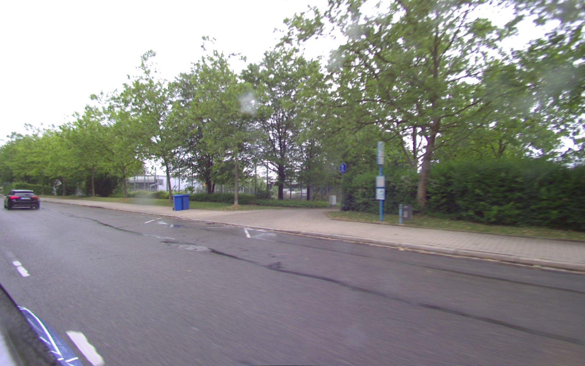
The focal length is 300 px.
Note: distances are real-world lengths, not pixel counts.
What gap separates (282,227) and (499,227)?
25.4ft

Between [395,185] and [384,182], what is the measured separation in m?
2.58

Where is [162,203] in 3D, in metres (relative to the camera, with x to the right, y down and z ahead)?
(-11.25, 1.91, 27.26)

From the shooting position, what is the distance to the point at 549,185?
1016 cm

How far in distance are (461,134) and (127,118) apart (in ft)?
102

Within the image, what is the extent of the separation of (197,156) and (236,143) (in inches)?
438

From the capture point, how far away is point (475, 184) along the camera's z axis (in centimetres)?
1151

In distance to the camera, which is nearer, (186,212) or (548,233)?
(548,233)

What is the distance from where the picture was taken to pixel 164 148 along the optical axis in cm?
2369

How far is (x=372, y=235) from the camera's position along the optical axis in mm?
10122

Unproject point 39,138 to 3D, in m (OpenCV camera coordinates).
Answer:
(-37.32, -6.28, 45.71)

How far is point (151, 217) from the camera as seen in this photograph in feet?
56.1

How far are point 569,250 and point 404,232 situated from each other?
411cm

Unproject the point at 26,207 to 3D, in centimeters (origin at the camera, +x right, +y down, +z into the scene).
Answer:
(-1799, 170, 2088)

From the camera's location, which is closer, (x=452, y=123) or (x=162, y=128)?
(x=452, y=123)

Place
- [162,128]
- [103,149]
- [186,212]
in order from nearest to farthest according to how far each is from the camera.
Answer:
[186,212], [162,128], [103,149]

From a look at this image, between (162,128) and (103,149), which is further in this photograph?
(103,149)

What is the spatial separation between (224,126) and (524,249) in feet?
60.7

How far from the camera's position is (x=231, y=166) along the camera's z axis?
76.1 ft

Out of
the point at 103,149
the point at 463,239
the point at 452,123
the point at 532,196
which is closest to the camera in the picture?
the point at 463,239

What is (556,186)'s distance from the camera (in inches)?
394

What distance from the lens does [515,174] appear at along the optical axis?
35.2 feet

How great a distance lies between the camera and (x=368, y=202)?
16.3m
